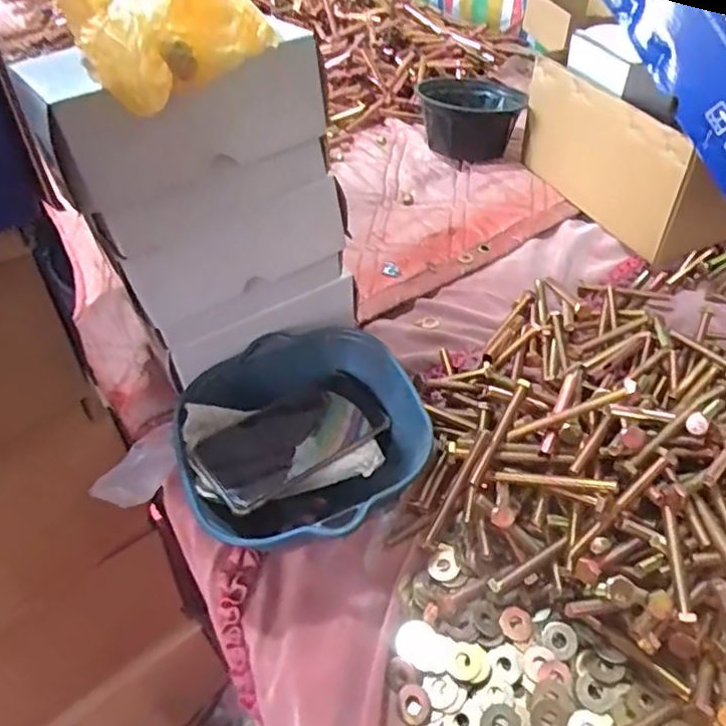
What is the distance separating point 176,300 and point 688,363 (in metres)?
0.476

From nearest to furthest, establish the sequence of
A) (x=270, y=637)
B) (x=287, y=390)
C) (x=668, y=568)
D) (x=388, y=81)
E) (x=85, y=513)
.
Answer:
(x=668, y=568) → (x=270, y=637) → (x=85, y=513) → (x=287, y=390) → (x=388, y=81)

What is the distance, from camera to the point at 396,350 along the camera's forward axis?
0.615 meters

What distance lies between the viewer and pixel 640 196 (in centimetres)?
68.0

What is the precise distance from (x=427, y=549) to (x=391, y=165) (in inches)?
23.17

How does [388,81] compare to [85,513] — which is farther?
[388,81]

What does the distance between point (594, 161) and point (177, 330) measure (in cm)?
54.1

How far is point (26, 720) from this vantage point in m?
0.638

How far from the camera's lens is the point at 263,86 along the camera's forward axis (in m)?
0.417

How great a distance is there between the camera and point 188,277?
0.471 m

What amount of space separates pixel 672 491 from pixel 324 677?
0.280 m

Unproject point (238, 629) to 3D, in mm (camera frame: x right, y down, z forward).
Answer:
(-91, 196, 474)

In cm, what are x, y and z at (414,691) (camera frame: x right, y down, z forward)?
(3.6, 22.3, 42.9)

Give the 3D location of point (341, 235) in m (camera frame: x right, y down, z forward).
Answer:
(-0.018, -0.111, 0.533)

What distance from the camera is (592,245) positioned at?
75.0 centimetres

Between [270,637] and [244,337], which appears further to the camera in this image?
[244,337]

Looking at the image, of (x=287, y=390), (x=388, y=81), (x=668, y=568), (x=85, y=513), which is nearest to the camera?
(x=668, y=568)

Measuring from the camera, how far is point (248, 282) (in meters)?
0.506

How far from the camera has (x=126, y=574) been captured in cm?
62.4

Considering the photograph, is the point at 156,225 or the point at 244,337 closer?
the point at 156,225

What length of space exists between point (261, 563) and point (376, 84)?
780mm

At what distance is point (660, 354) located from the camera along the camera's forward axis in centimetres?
58.4

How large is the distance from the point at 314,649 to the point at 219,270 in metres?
0.287
